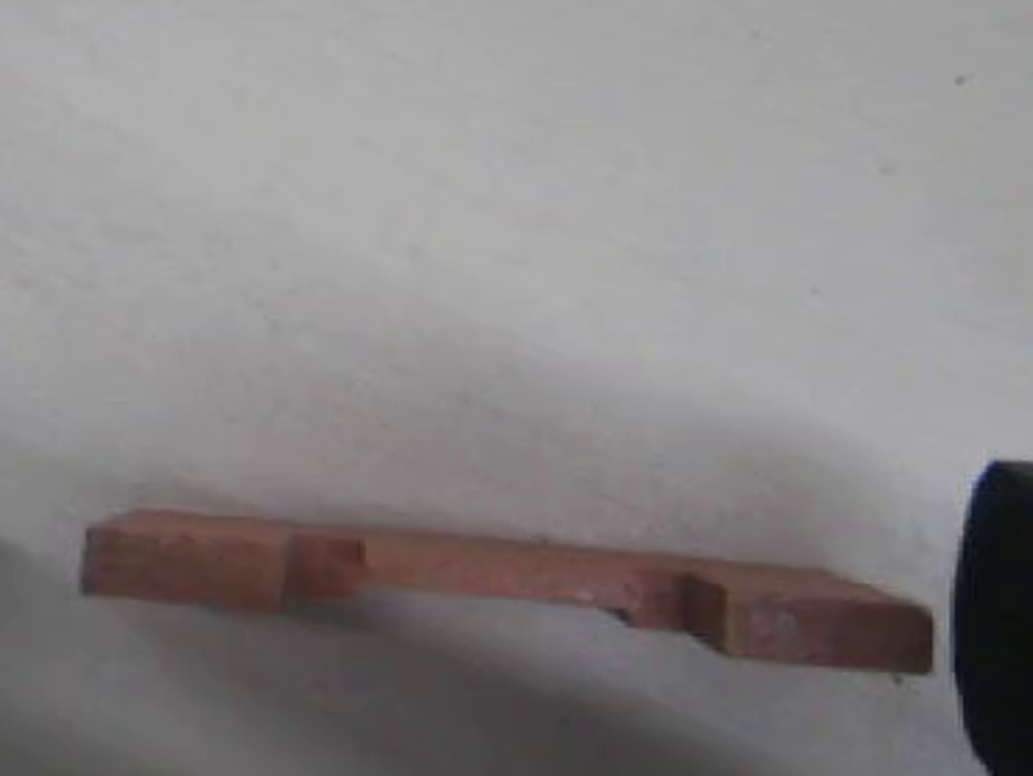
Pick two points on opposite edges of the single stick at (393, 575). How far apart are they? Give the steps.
Actual span ~ 7.5 cm
Edge pixels: (85, 545), (933, 629)
Span in pixels = sqrt((933 - 85)**2 + (629 - 545)**2) = 852 px
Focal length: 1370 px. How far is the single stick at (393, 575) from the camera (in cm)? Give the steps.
Distance from the camera = focal length * actual span / span in pixels = 1370 * 7.5 / 852 = 12.1 cm
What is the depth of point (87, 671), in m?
0.15
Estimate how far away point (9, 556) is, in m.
0.15
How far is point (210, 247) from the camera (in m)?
0.15
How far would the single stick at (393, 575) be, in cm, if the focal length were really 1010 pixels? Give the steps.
Distance from the camera = focal length * actual span / span in pixels = 1010 * 7.5 / 852 = 8.9 cm
